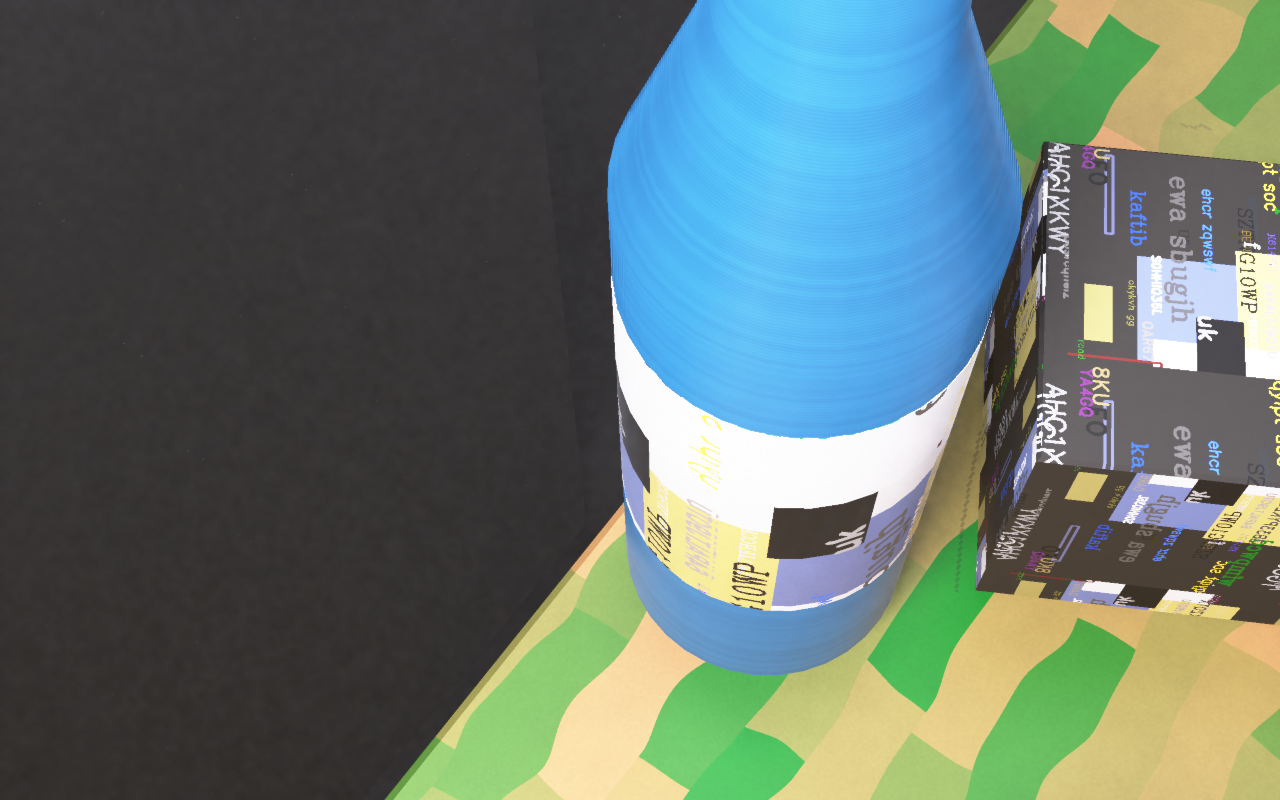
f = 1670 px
the spot at [929, 584] z distance from camera: 36.0 cm
range to the spot at [268, 501]: 78.0 cm
the spot at [1170, 364] camera range: 30.7 cm
the spot at [929, 584] to the spot at [882, 426] straight line: 11.9 cm
camera range to the spot at [1046, 12]: 43.0 cm
farther object (the spot at [882, 426] | the spot at [1232, 483]): The spot at [1232, 483]
depth at the spot at [298, 507]: 81.1 cm
the spot at [1170, 364] / the spot at [298, 507] distance: 57.2 cm
